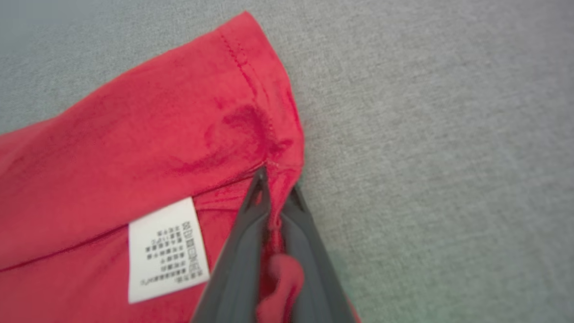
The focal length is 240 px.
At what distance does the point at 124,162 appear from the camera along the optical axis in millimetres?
95

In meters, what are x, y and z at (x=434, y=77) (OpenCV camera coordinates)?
(0.065, -0.037, 0.107)

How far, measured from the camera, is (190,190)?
3.62 inches

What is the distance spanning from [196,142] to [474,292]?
0.358ft

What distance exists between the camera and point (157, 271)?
0.082m

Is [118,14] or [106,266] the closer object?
[106,266]

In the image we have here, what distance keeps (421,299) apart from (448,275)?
12mm

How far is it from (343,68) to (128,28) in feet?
0.459

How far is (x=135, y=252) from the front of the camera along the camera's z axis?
0.085m

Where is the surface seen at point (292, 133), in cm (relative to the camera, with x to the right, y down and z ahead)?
(0.2, -1.1, 9.3)

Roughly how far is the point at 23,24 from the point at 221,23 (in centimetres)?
20.2

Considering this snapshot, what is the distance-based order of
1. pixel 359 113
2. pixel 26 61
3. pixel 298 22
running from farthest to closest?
pixel 26 61 > pixel 298 22 > pixel 359 113

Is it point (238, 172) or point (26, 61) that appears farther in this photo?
point (26, 61)

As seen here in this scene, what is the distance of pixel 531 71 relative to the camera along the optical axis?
0.105m

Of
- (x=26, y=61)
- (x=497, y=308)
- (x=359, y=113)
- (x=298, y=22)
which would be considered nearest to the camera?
(x=497, y=308)

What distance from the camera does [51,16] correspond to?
0.180 metres

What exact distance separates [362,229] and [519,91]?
91 millimetres

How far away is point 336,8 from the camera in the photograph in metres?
0.133

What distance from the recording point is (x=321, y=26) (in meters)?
0.127

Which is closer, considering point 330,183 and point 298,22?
point 330,183

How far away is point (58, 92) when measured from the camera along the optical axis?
0.129 meters

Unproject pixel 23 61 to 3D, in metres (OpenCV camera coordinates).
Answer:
(-0.187, -0.071, 0.152)

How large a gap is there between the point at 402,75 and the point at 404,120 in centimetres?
2.4
